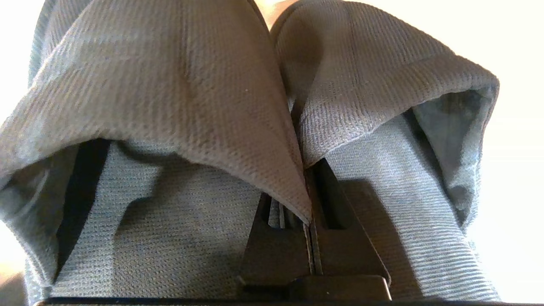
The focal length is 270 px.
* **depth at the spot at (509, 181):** 31.7 centimeters
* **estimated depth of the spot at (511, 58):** 27.7 centimeters
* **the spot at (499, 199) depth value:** 32.4 centimeters
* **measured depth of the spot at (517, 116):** 29.3 centimeters
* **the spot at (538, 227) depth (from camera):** 32.9 centimeters
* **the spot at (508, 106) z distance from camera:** 29.0 centimeters
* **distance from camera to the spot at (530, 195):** 31.8 centimeters
